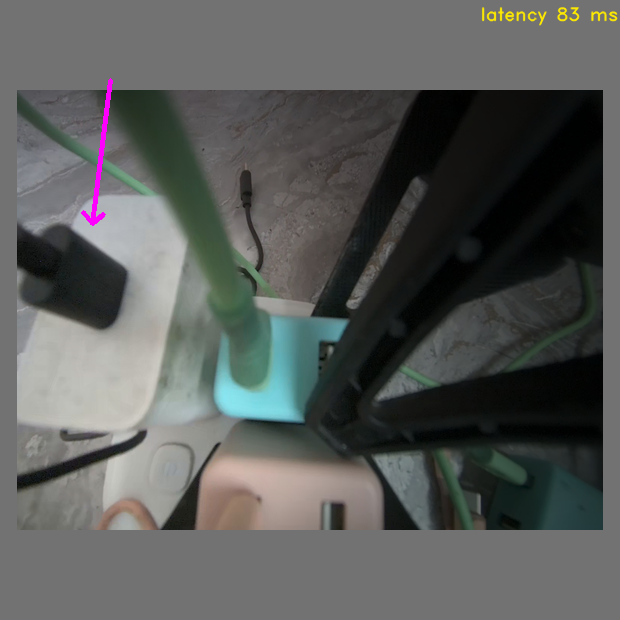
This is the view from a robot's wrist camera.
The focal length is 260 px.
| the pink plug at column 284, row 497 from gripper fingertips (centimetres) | 4 |
